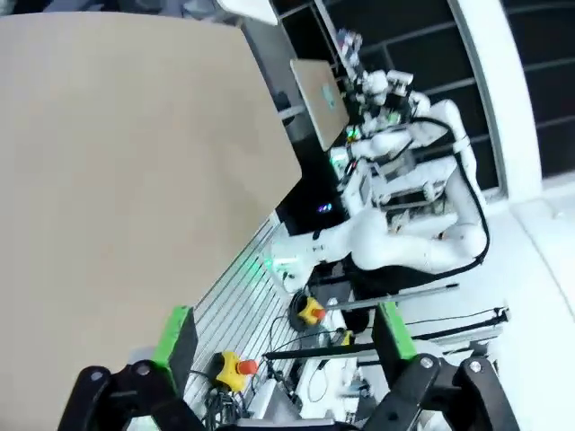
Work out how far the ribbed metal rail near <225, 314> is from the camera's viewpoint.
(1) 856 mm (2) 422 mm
1
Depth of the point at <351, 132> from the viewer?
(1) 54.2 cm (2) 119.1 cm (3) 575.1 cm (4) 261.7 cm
4
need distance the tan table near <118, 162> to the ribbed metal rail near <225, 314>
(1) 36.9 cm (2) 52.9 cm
2
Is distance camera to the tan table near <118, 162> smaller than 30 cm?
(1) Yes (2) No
2
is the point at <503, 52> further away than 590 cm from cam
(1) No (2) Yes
1
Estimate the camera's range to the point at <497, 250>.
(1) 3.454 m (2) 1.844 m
1
